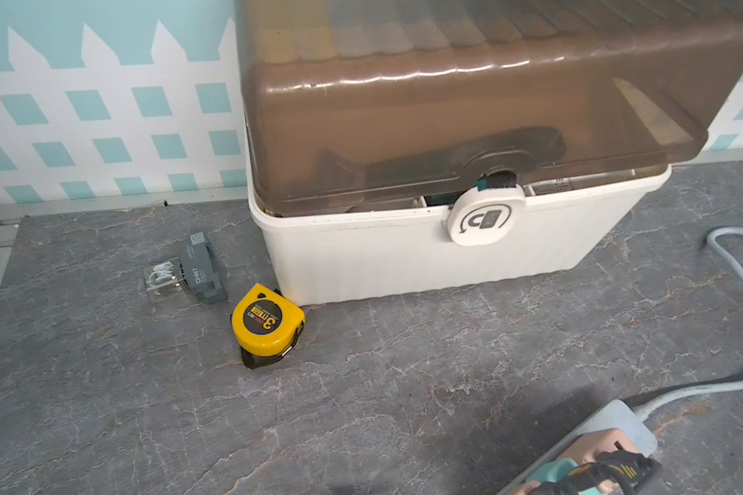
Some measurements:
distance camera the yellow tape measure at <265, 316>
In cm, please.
approx. 36.5 centimeters
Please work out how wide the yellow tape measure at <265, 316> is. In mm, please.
approx. 61 millimeters
